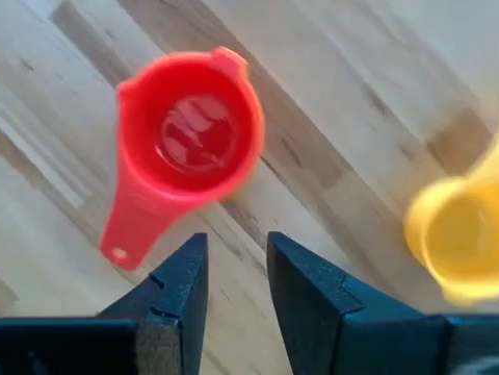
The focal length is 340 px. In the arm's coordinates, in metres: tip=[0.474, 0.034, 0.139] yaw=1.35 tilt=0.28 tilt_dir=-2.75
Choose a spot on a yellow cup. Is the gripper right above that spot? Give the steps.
Yellow cup: at (472, 234)
Spot straight below the gripper: (254, 188)
Gap right in the image ≈ 0.151 m
Gap up in the image ≈ -0.030 m
Image right, in the arm's axes = (cos(yaw), sin(yaw)) = (cos(1.35), sin(1.35)) = (0.219, 0.976)
Image up, in the arm's axes = (-sin(yaw), cos(yaw)) = (-0.976, 0.219)
Move = gap right * image right + gap up * image up = 0.151 * (0.219, 0.976) + (-0.030) * (-0.976, 0.219) = (0.062, 0.141) m
Goal = tip + move = (0.474, 0.034) + (0.062, 0.141) = (0.536, 0.175) m
Length of the move = sqrt(0.062^2 + 0.141^2) = 0.154 m
Lined up (within 0.02 m)? 0.154 >= 0.02, so no
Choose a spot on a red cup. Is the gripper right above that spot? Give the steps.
Red cup: at (189, 131)
Spot straight below the gripper: (254, 188)
Gap right in the image ≈ -0.046 m
Gap up in the image ≈ 0.041 m
Image right, in the arm's axes = (cos(yaw), sin(yaw)) = (cos(1.35), sin(1.35)) = (0.219, 0.976)
Image up, in the arm's axes = (-sin(yaw), cos(yaw)) = (-0.976, 0.219)
Move = gap right * image right + gap up * image up = -0.046 * (0.219, 0.976) + 0.041 * (-0.976, 0.219) = (-0.050, -0.036) m
Goal = tip + move = (0.474, 0.034) + (-0.050, -0.036) = (0.424, -0.002) m
Length of the move = sqrt((-0.050)^2 + (-0.036)^2) = 0.062 m
Lined up (within 0.02 m)? 0.062 >= 0.02, so no
